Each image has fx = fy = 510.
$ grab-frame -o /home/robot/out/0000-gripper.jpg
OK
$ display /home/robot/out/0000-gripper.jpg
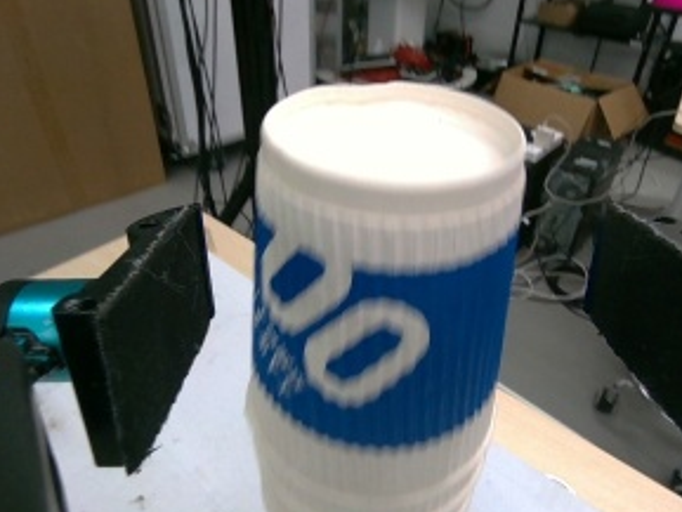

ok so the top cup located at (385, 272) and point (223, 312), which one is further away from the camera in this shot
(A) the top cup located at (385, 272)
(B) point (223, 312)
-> B
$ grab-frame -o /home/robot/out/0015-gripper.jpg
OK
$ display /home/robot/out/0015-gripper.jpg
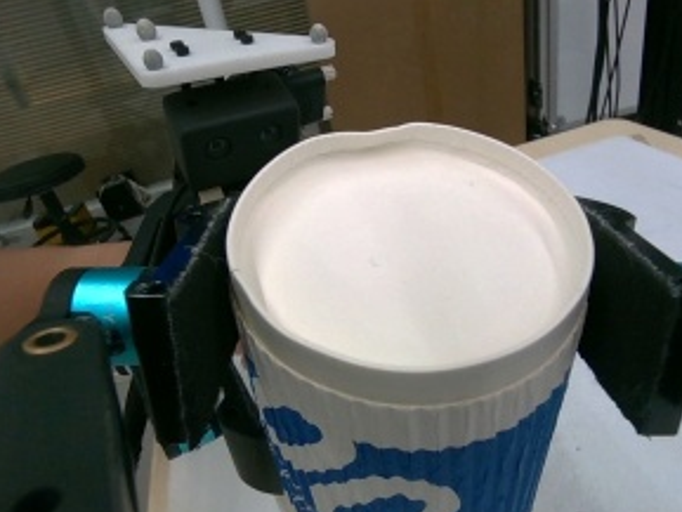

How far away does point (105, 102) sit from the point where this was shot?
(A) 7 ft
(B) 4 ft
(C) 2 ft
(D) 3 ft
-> A
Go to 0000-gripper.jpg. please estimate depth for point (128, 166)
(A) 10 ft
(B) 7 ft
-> B
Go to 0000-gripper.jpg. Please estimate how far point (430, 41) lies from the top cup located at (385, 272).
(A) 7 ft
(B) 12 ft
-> B
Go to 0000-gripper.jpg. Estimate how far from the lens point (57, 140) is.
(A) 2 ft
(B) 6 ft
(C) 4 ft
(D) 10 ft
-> B
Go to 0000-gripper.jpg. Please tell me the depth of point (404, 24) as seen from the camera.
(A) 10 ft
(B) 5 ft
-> A
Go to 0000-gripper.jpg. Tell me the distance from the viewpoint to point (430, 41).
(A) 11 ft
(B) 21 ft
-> A
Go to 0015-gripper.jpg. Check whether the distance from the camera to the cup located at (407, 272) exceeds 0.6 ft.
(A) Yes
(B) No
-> B
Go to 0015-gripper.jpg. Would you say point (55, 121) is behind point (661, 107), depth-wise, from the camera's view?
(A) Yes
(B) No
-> A
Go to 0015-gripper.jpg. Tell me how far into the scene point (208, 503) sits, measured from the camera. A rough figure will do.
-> 1 ft
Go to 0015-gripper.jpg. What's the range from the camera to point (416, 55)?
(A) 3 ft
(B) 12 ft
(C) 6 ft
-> C
